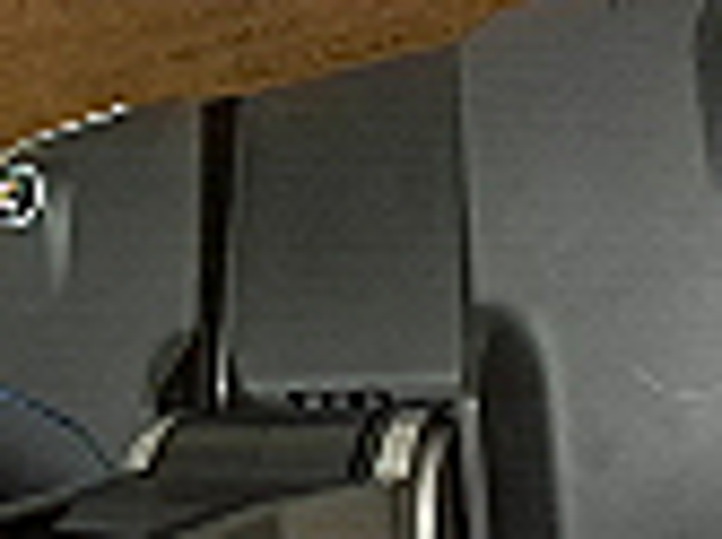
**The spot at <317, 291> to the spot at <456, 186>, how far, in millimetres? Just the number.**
114

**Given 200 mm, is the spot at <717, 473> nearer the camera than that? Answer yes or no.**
no

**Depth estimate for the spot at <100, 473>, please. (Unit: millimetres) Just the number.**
537

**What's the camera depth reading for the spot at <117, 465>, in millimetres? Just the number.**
527

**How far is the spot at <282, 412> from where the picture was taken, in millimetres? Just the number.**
415

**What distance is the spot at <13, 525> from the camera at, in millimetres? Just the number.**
303

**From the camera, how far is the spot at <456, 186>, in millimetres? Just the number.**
508

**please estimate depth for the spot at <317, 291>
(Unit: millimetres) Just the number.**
531

